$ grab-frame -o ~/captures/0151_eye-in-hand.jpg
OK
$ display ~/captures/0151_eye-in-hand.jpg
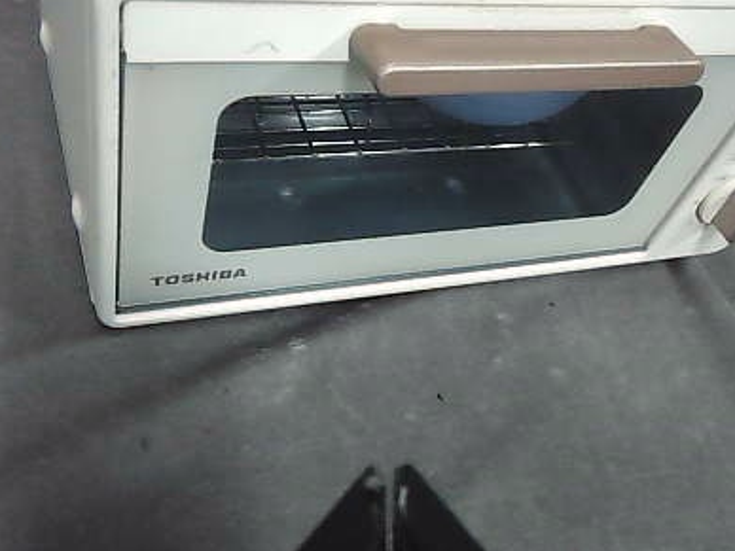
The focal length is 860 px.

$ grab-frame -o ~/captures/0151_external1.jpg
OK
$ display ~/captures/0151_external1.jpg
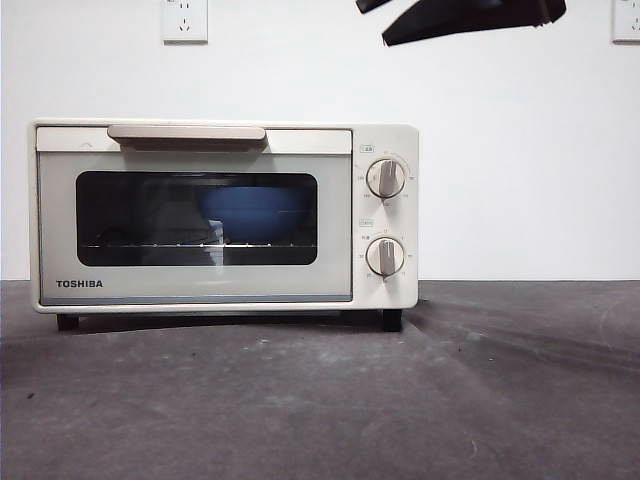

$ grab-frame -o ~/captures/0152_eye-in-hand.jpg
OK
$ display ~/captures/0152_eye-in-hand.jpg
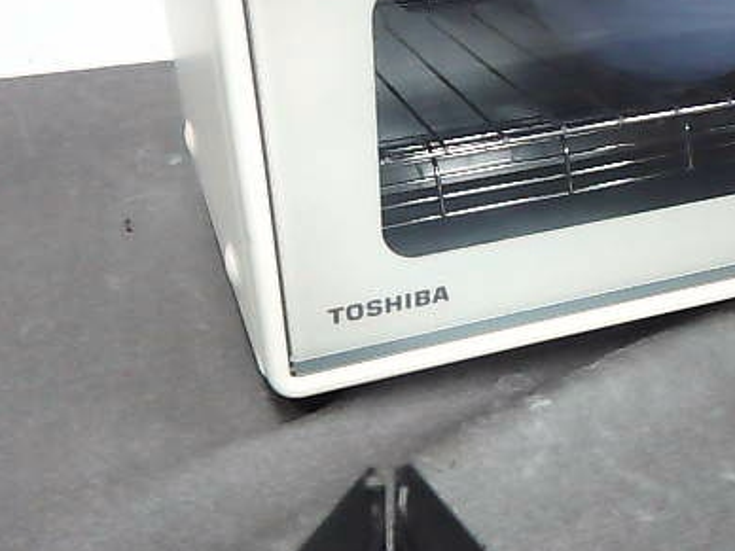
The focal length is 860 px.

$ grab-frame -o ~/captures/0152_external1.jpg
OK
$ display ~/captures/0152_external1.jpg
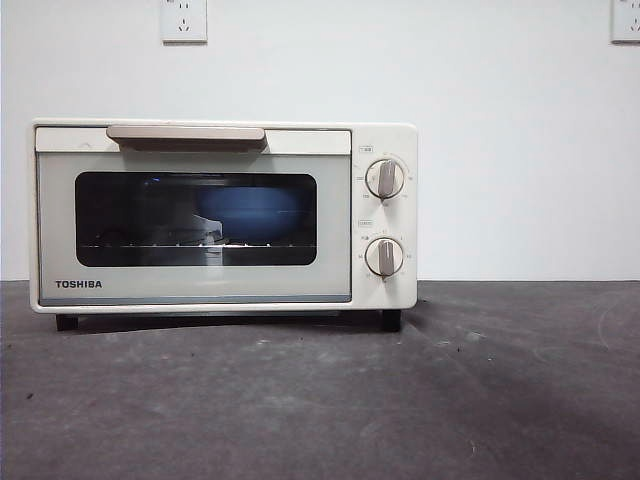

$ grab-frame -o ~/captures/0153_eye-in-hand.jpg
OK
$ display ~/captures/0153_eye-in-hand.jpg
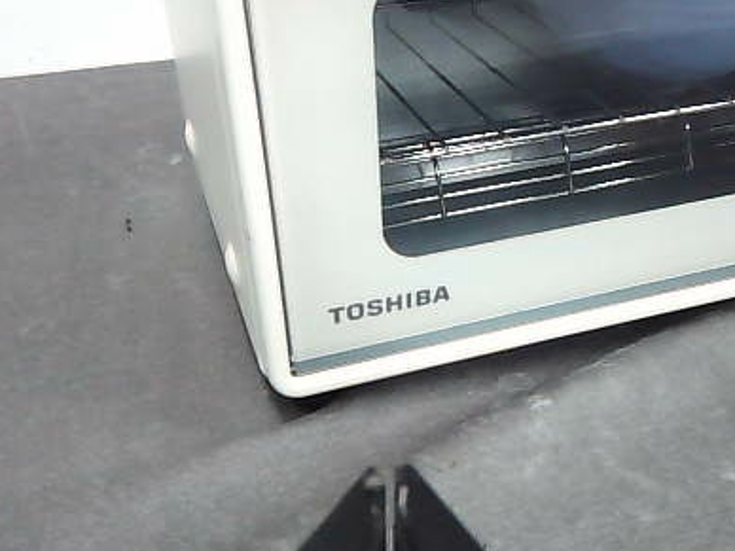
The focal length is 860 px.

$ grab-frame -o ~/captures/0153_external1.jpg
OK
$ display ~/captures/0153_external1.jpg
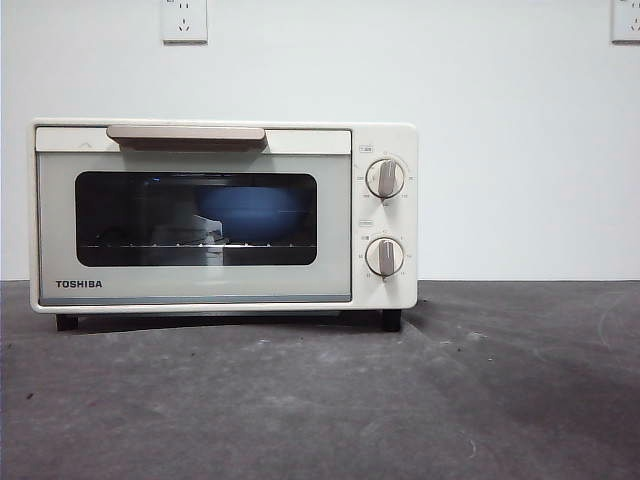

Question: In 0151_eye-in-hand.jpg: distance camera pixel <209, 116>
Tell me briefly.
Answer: Pixel <209, 116> sits about 12.0 in away.

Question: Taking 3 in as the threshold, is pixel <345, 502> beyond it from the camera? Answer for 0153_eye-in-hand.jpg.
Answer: Yes.

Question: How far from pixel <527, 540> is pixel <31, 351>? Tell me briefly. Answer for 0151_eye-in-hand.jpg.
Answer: Just about 9.6 in.

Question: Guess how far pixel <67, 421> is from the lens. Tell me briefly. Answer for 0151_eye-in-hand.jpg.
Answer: Pixel <67, 421> sits about 14.9 in away.

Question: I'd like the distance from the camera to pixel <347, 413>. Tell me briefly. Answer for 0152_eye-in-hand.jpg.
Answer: Maybe 12.4 in.

